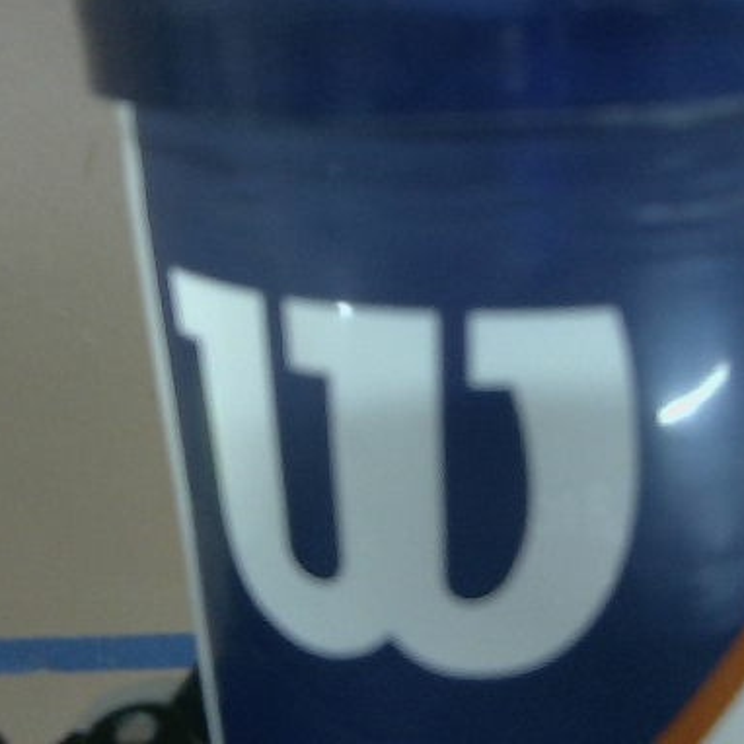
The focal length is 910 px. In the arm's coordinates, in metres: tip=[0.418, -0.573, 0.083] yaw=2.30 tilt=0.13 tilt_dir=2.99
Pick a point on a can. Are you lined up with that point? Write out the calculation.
Can: pixel (536, 394)
Going straight down, the gripper lands at: (456, 528)
Gap right in the picture: about 0.022 m
Gap up in the picture: about 0.028 m
Picture right, in the arm's axes = (cos(yaw), sin(yaw)) = (cos(2.30), sin(2.30)) = (-0.666, 0.746)
Picture up, in the arm's axes = (-sin(yaw), cos(yaw)) = (-0.746, -0.666)
Move = gap right * picture right + gap up * picture up = 0.022 * (-0.666, 0.746) + 0.028 * (-0.746, -0.666) = (-0.036, -0.002) m
Target = tip + move = (0.418, -0.573) + (-0.036, -0.002) = (0.382, -0.575) m
Length of the move = sqrt((-0.036)^2 + (-0.002)^2) = 0.036 m
Lined up (within 0.02 m)? 0.036 >= 0.02, so no
